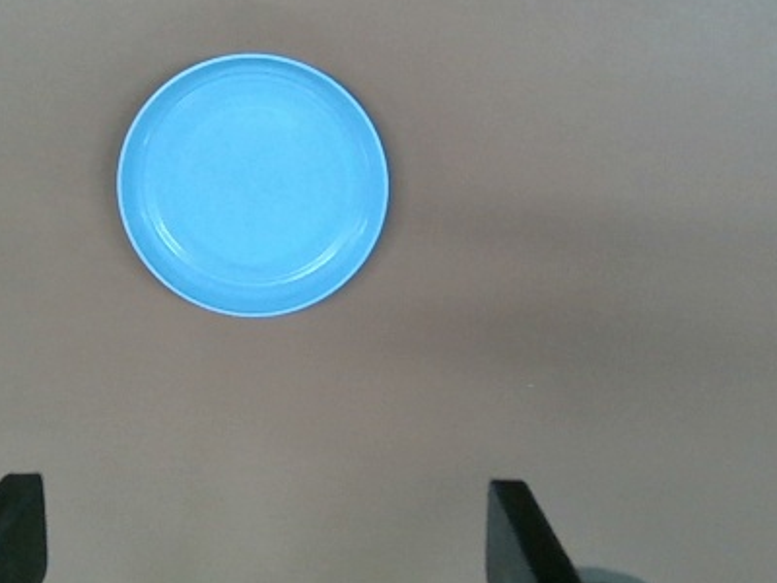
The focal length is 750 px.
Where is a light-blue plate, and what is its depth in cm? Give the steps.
Location: (251, 183)
Edge pixels: (117, 185), (387, 185)
Size in pixels = 387 − 117 = 270 px
Real size ≈ 19.9 cm
Distance from the camera = focal length × real size ÷ size in pixels = 750 × 19.9 ÷ 270 = 55.3 cm
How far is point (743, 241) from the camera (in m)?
0.60
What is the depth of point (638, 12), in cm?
55.5
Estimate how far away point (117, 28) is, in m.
0.54
